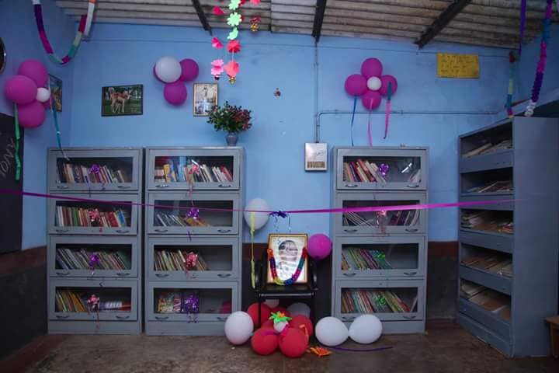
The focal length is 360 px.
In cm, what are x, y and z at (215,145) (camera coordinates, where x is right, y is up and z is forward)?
(-67, 42, 376)

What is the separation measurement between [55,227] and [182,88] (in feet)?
5.94

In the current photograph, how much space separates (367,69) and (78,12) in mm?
2985

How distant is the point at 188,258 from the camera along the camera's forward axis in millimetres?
3492

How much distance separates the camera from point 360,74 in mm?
3842

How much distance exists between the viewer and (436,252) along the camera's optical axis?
3805 millimetres

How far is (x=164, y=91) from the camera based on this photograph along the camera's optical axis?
371 centimetres

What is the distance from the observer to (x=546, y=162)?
3.01 m

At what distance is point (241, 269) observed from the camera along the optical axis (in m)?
3.41

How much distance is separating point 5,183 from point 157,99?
156cm

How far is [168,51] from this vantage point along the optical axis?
12.5 feet

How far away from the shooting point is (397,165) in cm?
360

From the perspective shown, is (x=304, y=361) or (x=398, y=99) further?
(x=398, y=99)

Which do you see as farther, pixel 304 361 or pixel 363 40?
pixel 363 40

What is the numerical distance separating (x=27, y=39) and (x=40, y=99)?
542 mm

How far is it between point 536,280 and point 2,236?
4337 millimetres

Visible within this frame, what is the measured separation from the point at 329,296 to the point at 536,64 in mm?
3164

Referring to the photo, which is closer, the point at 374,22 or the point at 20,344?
the point at 20,344

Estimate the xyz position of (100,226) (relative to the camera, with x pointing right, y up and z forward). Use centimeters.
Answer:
(-171, -38, 345)

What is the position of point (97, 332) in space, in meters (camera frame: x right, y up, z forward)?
(-1.72, -1.38, 3.40)

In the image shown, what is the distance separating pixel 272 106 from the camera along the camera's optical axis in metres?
3.82
